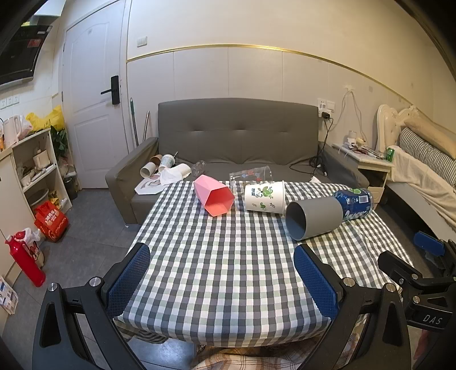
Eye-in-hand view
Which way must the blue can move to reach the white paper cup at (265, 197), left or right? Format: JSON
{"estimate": "left"}

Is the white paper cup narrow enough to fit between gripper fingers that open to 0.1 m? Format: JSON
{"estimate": true}

